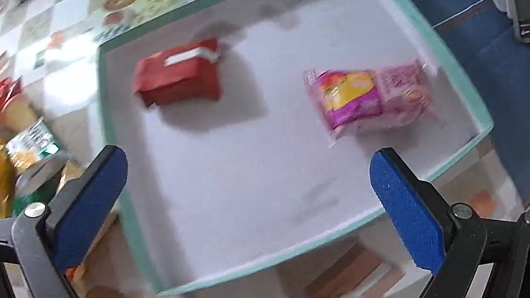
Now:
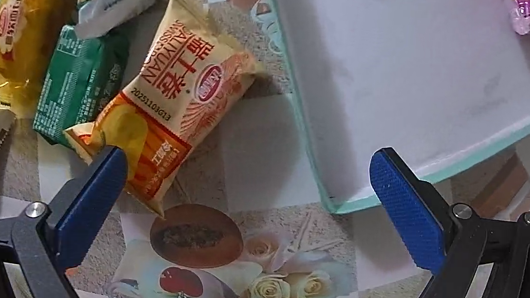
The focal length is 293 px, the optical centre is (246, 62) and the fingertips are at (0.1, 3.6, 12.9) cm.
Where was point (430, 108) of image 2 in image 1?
[247, 223]
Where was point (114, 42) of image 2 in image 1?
[45, 192]
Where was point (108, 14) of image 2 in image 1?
[34, 180]
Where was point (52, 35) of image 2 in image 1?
[12, 187]
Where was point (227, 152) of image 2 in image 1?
[115, 254]
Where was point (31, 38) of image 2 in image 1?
[0, 188]
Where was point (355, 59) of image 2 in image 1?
[182, 196]
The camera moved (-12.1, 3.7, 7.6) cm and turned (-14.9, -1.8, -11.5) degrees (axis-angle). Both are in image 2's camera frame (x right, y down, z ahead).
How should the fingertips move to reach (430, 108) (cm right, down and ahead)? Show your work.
Same point in image 1: (247, 223)
Lens distortion: too large to triangulate
Depth by eye ≈ 14.6 cm
Right of the camera ≈ 10.8 cm
Down from the camera ≈ 2.7 cm
From the fingertips = (right, down, depth) − fingertips = (10.8, 2.7, 14.6) − (0.1, 3.6, 12.9) = (10.7, -0.9, 1.7) cm
Between the fingers? no
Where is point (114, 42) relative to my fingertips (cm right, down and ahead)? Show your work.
Same point in image 1: (45, 192)
Lens distortion: too large to triangulate
Depth by eye ≈ 15.4 cm
Right of the camera ≈ -7.4 cm
Down from the camera ≈ -1.1 cm
From the fingertips = (right, down, depth) − fingertips = (-7.4, -1.1, 15.4) − (0.1, 3.6, 12.9) = (-7.5, -4.7, 2.5) cm
Between the fingers? no
